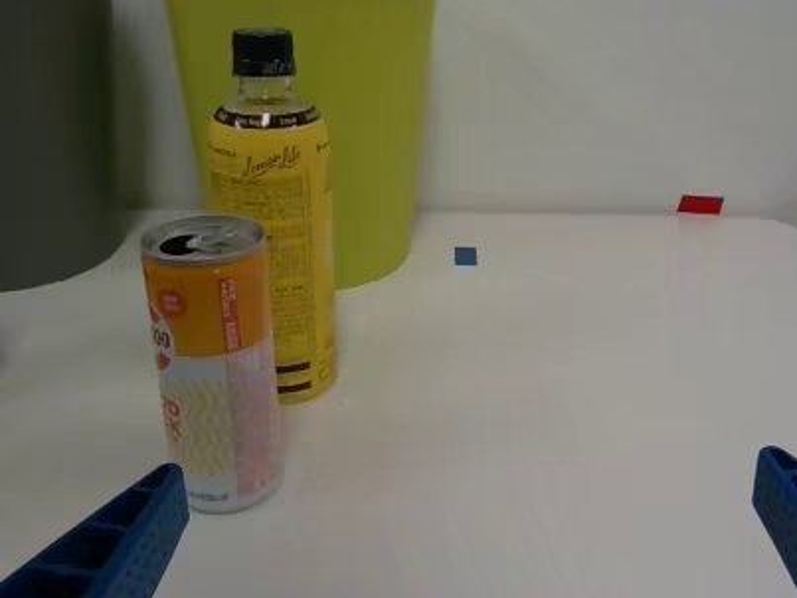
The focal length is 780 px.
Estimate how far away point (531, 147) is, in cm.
72.9
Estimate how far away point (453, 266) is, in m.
0.64
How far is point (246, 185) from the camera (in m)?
0.39
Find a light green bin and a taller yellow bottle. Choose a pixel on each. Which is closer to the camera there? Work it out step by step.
Light green bin: at (364, 46), depth ≈ 50.8 cm
Taller yellow bottle: at (271, 157), depth ≈ 38.6 cm
Compare the depths: 38.6 < 50.8
Closer to the camera: taller yellow bottle
